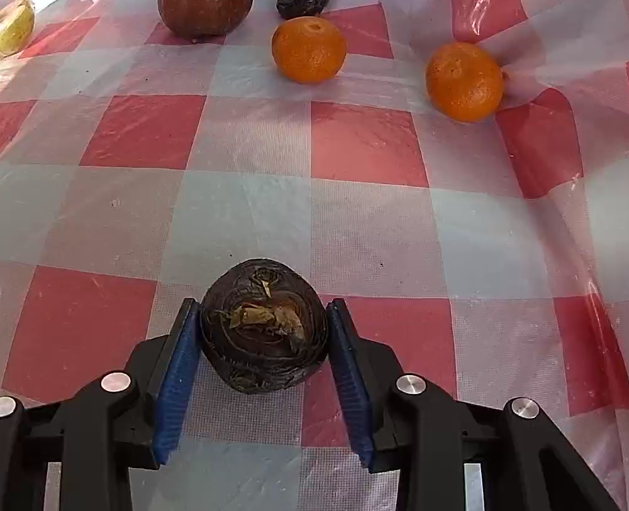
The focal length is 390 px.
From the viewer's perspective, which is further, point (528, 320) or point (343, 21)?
point (343, 21)

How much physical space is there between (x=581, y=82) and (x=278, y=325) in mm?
168

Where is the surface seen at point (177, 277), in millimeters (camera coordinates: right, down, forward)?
(-51, 9, 141)

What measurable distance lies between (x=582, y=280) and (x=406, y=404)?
0.141 m

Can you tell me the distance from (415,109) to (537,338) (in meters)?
0.138

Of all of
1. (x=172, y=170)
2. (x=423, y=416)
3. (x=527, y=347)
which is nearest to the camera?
(x=423, y=416)

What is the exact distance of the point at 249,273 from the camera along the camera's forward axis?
117 mm

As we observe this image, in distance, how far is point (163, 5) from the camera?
19.6 cm

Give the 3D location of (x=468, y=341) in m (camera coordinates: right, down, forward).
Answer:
(0.061, 0.034, 0.142)

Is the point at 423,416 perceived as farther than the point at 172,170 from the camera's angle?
No

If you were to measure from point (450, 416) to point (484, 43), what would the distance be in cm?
20.2

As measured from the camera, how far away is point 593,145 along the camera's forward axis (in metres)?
0.138

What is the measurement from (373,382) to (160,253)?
3.90 inches

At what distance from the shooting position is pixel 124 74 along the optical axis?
0.650 feet

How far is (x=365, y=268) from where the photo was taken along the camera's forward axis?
0.153 m

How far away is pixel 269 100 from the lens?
195 mm

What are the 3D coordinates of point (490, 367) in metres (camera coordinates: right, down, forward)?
(0.070, 0.045, 0.137)

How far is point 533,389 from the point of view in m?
0.134

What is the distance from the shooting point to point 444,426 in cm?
7.0

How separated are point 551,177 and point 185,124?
0.188 metres

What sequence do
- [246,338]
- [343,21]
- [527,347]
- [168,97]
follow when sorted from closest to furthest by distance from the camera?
[246,338] → [527,347] → [168,97] → [343,21]

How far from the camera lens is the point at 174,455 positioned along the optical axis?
0.110 meters

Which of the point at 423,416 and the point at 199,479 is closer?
the point at 423,416
